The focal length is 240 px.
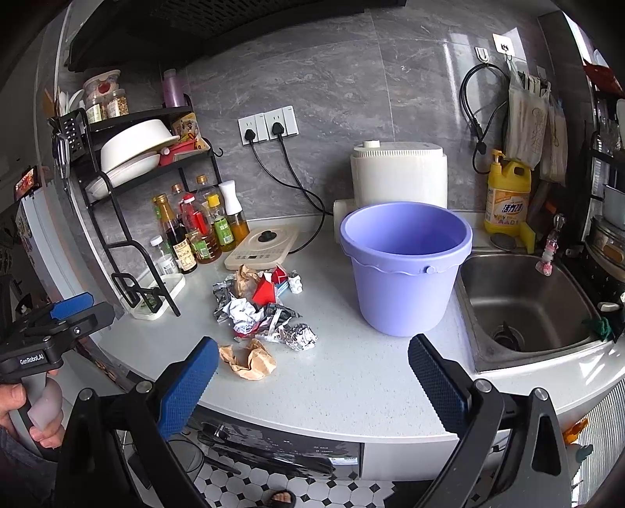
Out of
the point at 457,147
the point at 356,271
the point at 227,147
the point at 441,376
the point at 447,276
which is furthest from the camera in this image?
the point at 227,147

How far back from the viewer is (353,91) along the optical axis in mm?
494

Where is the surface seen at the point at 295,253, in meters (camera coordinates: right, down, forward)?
(-0.044, -0.038, 0.641)

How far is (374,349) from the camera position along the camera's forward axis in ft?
1.14

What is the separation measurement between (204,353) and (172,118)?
2.712 feet

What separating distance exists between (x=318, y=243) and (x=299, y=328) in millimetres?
346

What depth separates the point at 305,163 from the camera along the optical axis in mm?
641

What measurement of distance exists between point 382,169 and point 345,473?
2.617 ft

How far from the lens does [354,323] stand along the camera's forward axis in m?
0.40

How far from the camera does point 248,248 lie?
65.6 cm

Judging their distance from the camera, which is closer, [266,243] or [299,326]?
[299,326]

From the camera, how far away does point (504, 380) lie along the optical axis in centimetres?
23.5

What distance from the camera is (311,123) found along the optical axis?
0.57 meters

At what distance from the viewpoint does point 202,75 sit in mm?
516

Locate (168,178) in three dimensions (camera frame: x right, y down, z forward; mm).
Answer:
(-487, -299, 669)

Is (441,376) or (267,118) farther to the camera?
(267,118)

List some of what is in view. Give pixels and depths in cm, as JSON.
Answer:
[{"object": "purple bucket", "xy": [404, 270], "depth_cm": 25.5}]

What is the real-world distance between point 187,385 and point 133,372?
0.52m
